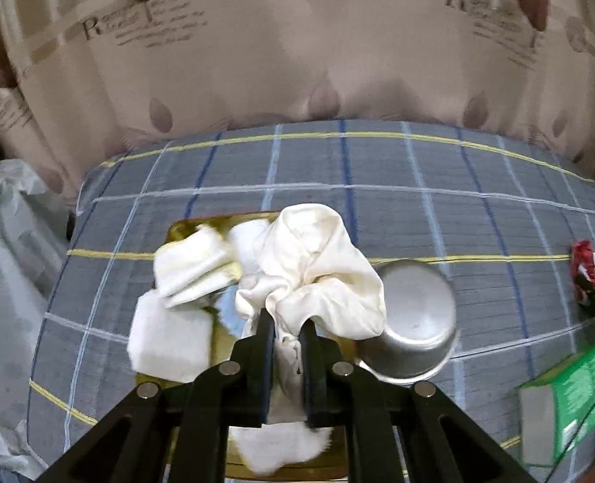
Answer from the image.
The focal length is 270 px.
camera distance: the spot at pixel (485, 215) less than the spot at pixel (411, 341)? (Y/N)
N.
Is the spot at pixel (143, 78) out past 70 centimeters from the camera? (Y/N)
N.
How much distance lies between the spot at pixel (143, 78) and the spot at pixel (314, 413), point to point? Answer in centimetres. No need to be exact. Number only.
48
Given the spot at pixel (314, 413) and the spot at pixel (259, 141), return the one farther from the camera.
spot at pixel (259, 141)
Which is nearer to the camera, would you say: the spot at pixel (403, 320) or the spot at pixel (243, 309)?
spot at pixel (243, 309)
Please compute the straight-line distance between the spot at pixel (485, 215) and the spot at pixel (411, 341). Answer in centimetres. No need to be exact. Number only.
23
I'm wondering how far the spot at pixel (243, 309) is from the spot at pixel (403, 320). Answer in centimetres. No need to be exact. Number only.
14
